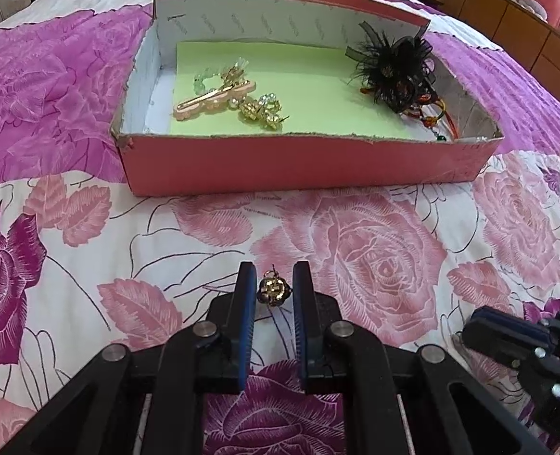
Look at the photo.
Q: Along the viewing direction, how far away is the red cardboard box at (301, 167)?
A: 6.1 inches.
Q: Is point (72, 73) or the small gold earring at (273, 289) the nearer one?
A: The small gold earring at (273, 289).
Q: If you stretched a string from the small gold earring at (273, 289) straight to the red cardboard box at (301, 167), how long would it be?
A: 2.6 inches.
Q: Depth-wise, point (318, 435) or point (136, 370): which comes first?
A: Point (136, 370).
